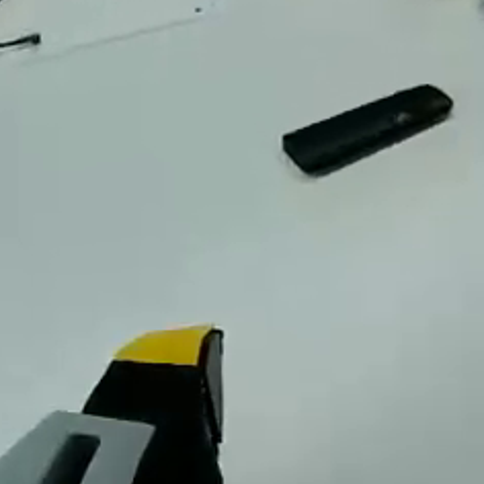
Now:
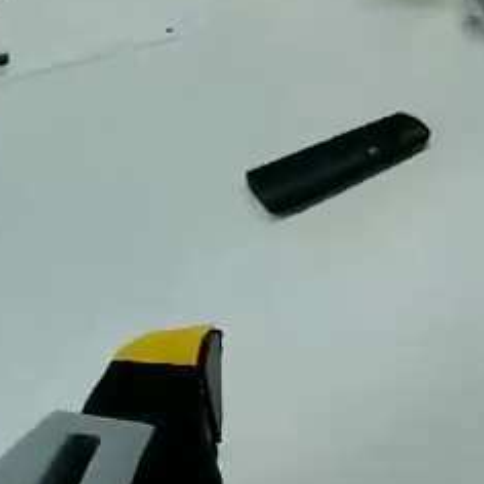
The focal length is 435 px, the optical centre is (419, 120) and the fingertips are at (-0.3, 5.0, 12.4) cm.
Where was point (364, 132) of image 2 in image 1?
[390, 101]
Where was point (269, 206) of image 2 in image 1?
[303, 166]
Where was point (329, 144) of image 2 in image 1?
[357, 112]
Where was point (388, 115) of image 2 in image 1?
[413, 87]
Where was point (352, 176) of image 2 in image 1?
[381, 140]
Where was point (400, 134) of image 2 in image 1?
[425, 104]
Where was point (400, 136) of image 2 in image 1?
[425, 106]
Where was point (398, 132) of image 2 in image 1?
[423, 102]
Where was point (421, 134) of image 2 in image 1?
[444, 104]
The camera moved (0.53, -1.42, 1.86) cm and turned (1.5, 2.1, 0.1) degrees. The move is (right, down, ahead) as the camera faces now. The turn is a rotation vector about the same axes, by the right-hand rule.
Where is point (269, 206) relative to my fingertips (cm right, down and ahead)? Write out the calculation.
Match in image 1: (303, 166)
Lens distortion: too large to triangulate
Depth by eye ≈ 25.8 cm
Right of the camera ≈ -9.4 cm
Down from the camera ≈ 5.4 cm
Offset = (right, down, depth) - fingertips = (-9.4, 5.4, 25.8) - (-0.3, 5.0, 12.4) = (-9.1, 0.4, 13.4) cm
If I closed now, would that point be between the fingertips? no
